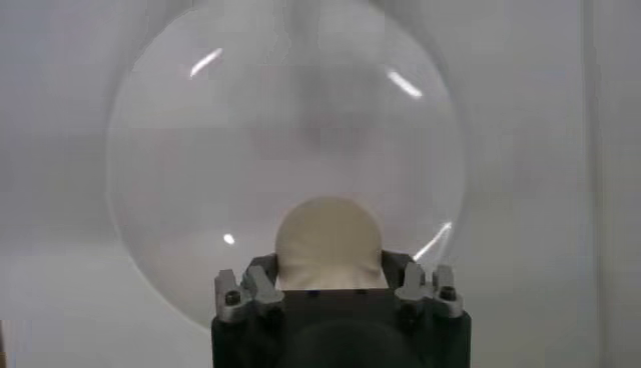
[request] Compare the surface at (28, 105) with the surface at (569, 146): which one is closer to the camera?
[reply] surface at (28, 105)
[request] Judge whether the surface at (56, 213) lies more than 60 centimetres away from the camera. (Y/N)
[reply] N.
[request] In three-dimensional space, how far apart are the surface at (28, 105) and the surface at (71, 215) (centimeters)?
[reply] 9.8
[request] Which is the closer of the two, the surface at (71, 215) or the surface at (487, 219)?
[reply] surface at (71, 215)
